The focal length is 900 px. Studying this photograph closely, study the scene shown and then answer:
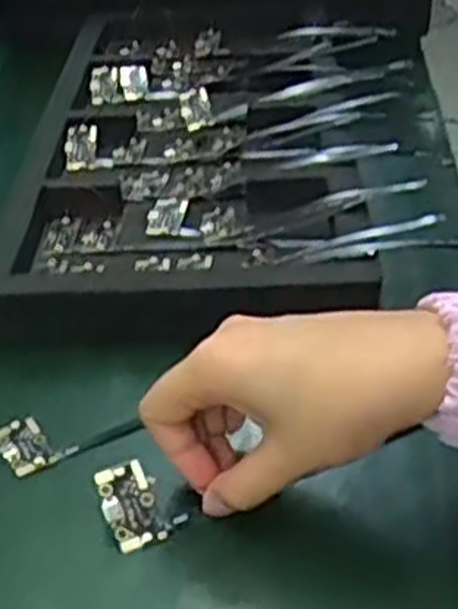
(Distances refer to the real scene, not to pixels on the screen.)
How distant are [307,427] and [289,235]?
0.748 feet

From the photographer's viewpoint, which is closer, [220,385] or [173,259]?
[220,385]

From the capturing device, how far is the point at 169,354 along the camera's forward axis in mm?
482

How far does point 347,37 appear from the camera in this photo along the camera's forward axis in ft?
2.580

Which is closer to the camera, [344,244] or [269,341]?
[269,341]

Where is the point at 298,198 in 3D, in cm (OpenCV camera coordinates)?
(4.3, -6.5, 57.3)

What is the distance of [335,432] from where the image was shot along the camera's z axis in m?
0.336

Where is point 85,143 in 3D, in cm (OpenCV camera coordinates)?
(-10.3, -11.5, 65.9)

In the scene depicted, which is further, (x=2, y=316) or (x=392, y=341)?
(x=2, y=316)

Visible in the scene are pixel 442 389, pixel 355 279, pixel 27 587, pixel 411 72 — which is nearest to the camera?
pixel 442 389

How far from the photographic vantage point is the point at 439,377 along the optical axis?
320 mm

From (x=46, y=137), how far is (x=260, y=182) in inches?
6.24

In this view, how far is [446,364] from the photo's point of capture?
319 mm

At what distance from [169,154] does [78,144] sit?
6.6 centimetres

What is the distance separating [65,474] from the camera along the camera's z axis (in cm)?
41.0

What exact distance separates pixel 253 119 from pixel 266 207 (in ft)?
0.421

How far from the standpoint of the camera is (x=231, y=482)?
362 millimetres

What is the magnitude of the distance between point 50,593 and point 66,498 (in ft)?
0.171

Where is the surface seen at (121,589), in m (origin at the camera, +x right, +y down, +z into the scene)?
(-0.044, 0.115, 0.357)

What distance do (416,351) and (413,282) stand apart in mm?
167

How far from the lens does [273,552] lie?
0.381 meters

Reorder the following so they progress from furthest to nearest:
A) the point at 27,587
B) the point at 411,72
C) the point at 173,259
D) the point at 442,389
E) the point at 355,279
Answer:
the point at 411,72 > the point at 173,259 > the point at 355,279 > the point at 27,587 > the point at 442,389

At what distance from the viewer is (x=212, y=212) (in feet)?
1.889
